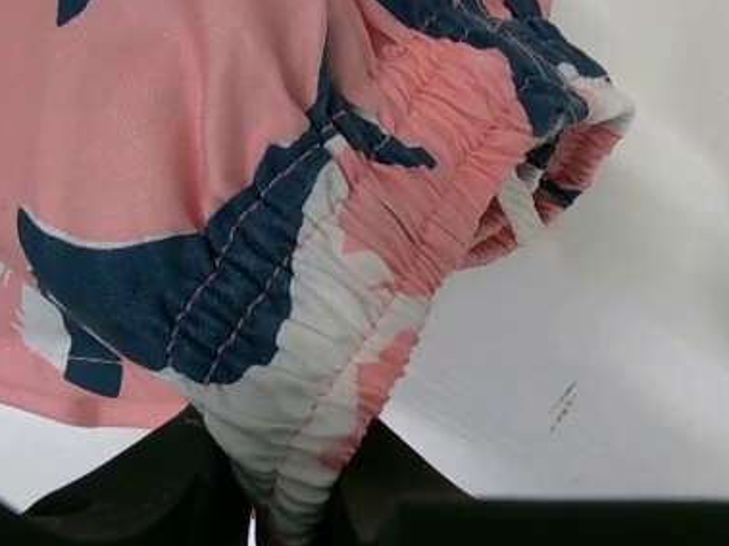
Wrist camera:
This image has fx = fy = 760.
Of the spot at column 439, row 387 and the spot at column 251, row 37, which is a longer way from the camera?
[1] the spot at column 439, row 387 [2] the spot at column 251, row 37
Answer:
1
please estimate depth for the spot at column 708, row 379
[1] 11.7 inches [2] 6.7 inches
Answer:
1
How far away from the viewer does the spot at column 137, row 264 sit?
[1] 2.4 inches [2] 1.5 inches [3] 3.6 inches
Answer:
3
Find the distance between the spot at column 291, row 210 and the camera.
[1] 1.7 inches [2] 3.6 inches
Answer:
2
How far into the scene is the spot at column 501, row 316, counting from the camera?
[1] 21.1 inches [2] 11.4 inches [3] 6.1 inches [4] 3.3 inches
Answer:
2
